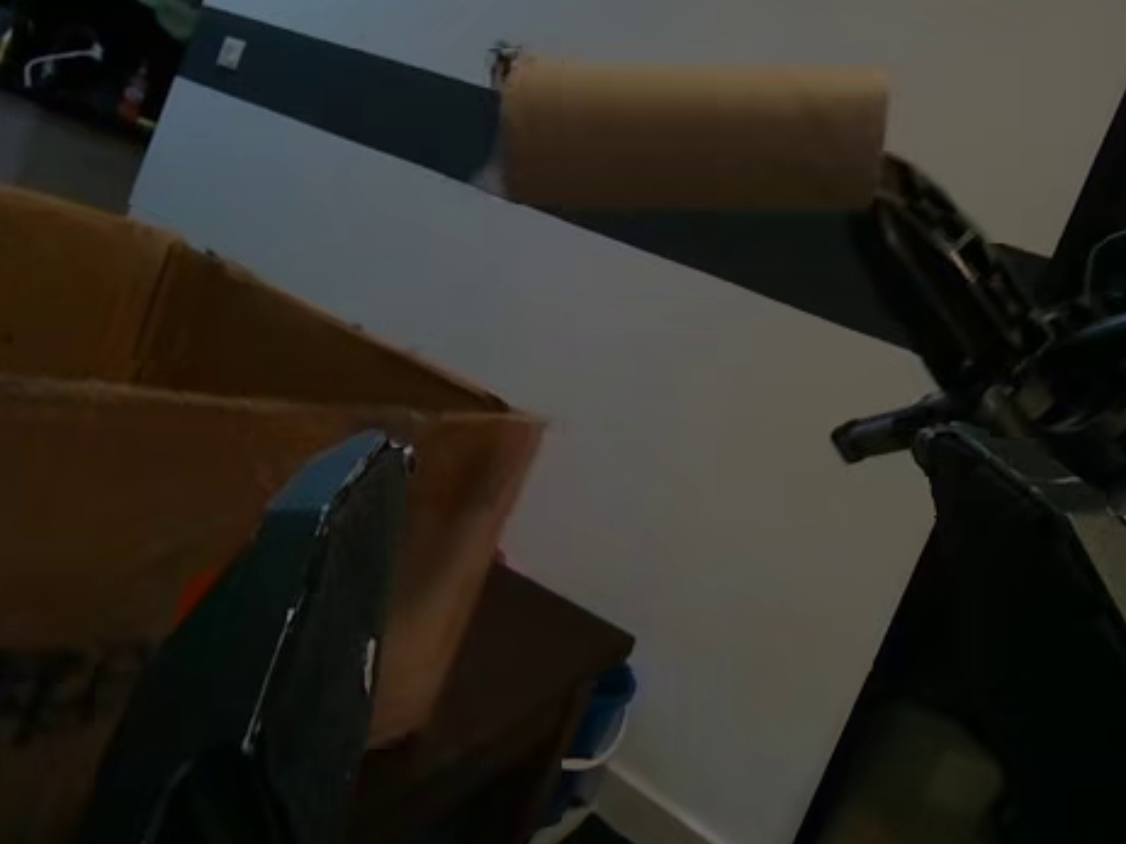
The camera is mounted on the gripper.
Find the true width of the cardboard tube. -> Looks like 1.4 inches.
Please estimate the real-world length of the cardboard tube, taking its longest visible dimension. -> It's 3.8 inches long.
